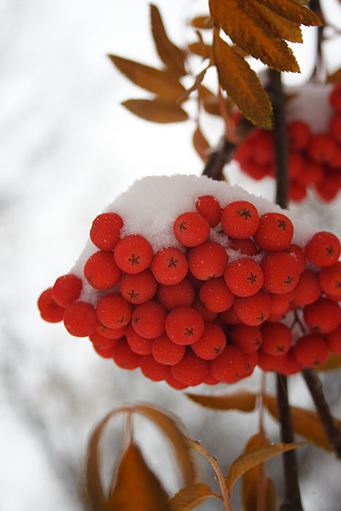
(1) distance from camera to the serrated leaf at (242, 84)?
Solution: 167mm.
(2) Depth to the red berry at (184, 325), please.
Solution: 157mm.
